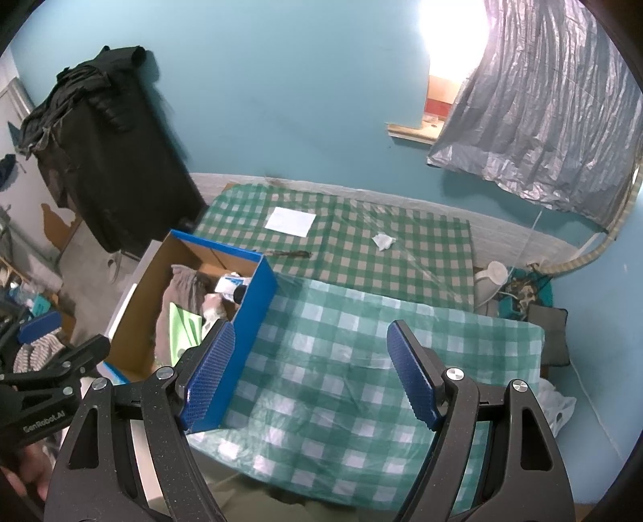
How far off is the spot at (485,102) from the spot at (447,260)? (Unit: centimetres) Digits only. 57.8
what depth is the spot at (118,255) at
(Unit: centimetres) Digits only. 147.5
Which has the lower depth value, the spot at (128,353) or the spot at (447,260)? spot at (128,353)
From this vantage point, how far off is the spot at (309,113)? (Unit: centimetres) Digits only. 73.7
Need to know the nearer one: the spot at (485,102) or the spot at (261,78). spot at (485,102)
